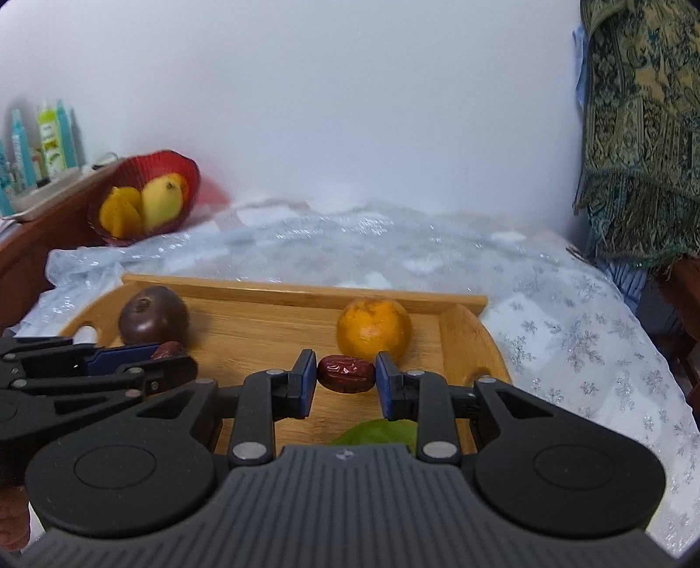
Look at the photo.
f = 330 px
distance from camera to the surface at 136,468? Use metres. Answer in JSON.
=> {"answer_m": 0.043}
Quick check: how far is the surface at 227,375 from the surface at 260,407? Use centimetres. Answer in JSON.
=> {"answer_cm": 17.0}
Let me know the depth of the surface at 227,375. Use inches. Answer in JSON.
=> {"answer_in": 8.9}
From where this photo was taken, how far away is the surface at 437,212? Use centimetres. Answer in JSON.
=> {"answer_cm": 58.7}
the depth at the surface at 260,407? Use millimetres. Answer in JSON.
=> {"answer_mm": 75}
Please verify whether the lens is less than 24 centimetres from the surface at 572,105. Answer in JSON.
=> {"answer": false}
